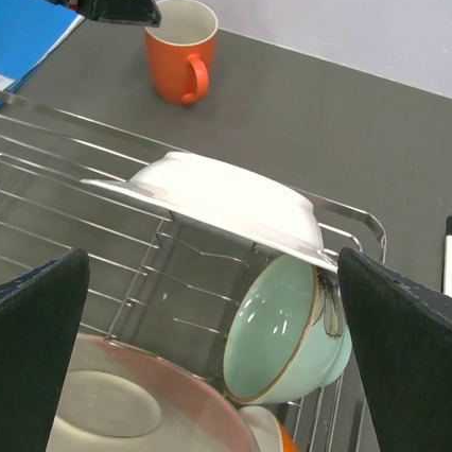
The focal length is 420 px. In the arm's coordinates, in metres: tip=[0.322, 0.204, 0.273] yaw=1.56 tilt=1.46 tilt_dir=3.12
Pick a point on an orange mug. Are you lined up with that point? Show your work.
Orange mug: pixel (179, 48)
Spot straight below the gripper: (192, 373)
Offset right in the image ≈ -0.028 m
Offset up in the image ≈ 0.310 m
Image right, in the arm's axes = (cos(yaw), sin(yaw)) = (cos(1.56), sin(1.56)) = (0.011, 1.000)
Image up, in the arm's axes = (-sin(yaw), cos(yaw)) = (-1.000, 0.011)
Move = offset right · image right + offset up · image up = -0.028 · (0.011, 1.000) + 0.310 · (-1.000, 0.011) = (-0.310, -0.025) m
Goal = tip + move = (0.322, 0.204) + (-0.310, -0.025) = (0.012, 0.179) m
Length of the move = √((-0.310)² + (-0.025)²) = 0.311 m
Lined up (within 0.02 m)? 0.311 ≥ 0.02, so no
